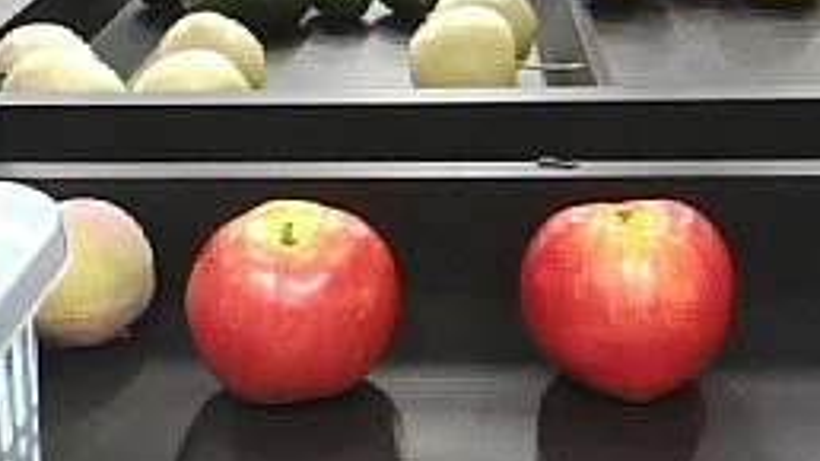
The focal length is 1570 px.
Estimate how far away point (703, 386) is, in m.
0.740
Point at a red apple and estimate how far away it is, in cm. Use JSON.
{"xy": [627, 287], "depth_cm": 69.0}
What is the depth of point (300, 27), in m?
1.327
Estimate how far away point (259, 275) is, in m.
0.699
